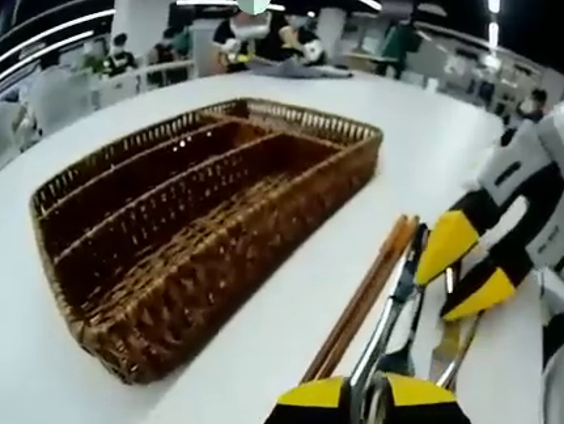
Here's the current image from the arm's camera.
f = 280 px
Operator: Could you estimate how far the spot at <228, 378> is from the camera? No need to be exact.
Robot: around 12 cm
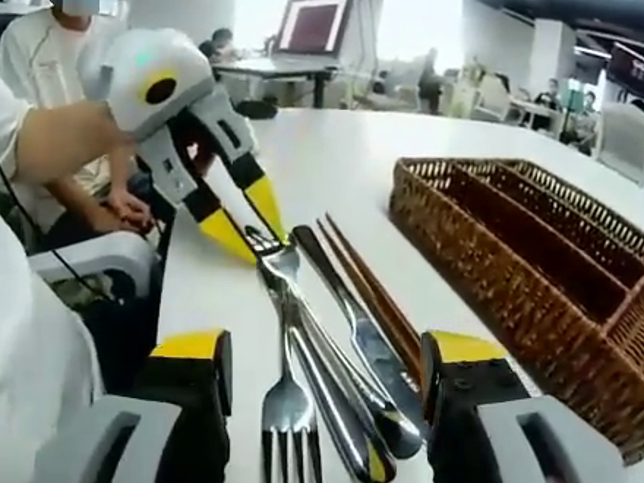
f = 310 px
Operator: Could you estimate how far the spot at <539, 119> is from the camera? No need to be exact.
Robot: around 297 cm
